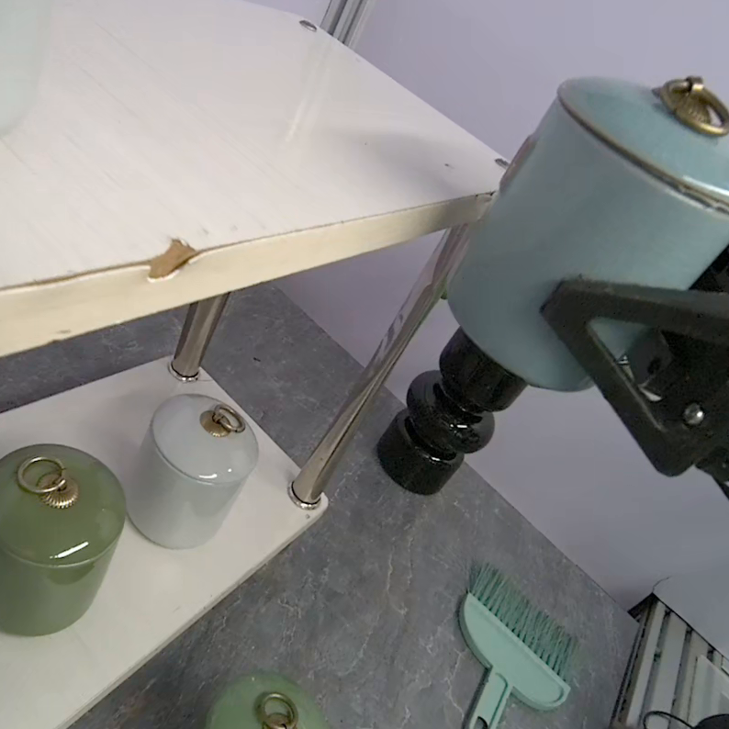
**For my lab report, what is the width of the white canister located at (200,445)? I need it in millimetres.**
68 mm

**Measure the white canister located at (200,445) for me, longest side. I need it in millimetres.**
98 mm

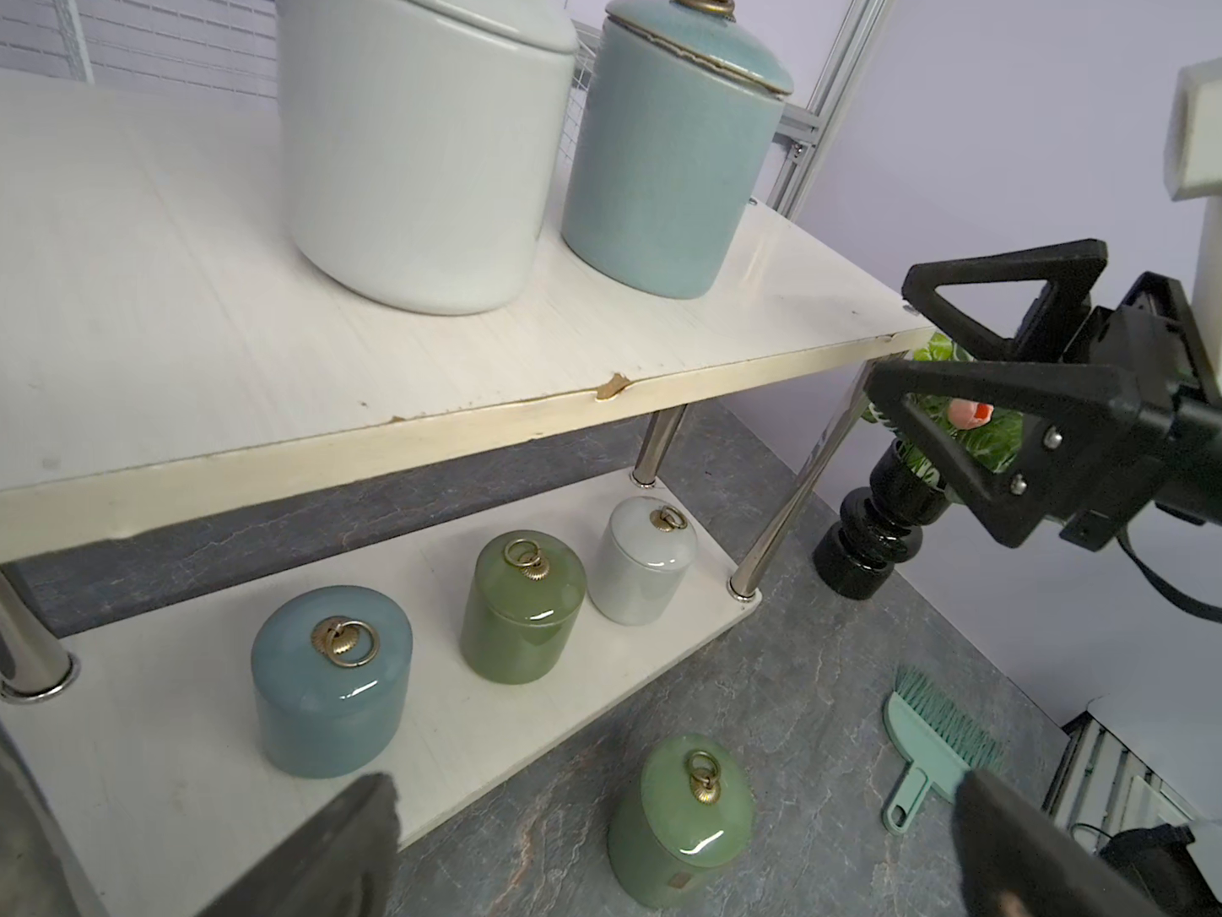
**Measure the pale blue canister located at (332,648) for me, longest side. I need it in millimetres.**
100 mm

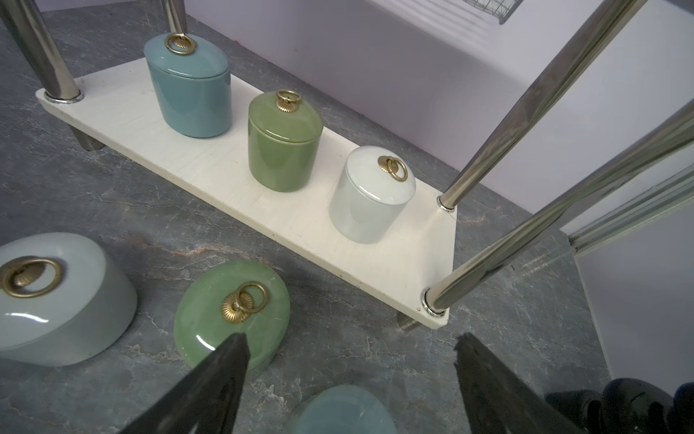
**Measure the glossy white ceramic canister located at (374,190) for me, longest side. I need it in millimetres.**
98 mm

